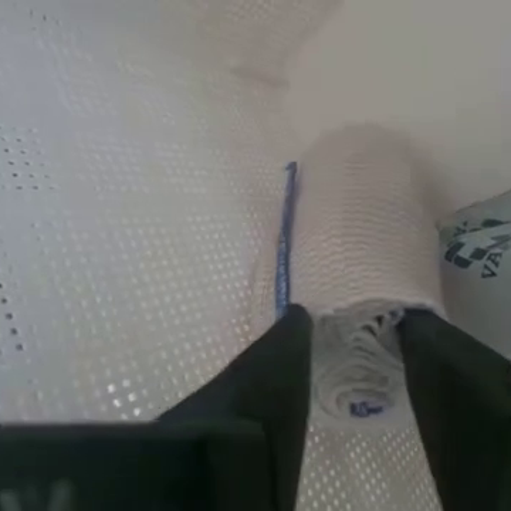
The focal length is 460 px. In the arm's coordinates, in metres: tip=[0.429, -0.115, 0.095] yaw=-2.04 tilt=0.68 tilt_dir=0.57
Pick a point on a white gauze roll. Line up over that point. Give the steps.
White gauze roll: at (355, 242)
Spot straight below the gripper: (361, 331)
Gap right in the picture ~ -0.002 m
Gap up in the picture ~ 0.021 m
Picture right, in the arm's axes = (cos(yaw), sin(yaw)) = (cos(-2.04), sin(-2.04)) = (-0.452, -0.892)
Picture up, in the arm's axes = (-sin(yaw), cos(yaw)) = (0.892, -0.452)
Move = gap right * picture right + gap up * picture up = -0.002 * (-0.452, -0.892) + 0.021 * (0.892, -0.452) = (0.020, -0.008) m
New position = tip + move = (0.429, -0.115) + (0.020, -0.008) = (0.449, -0.123) m
Distance to move = sqrt(0.020**2 + (-0.008)**2) = 0.022 m
Lined up already (within 0.02 m)? 0.022 >= 0.02, so no
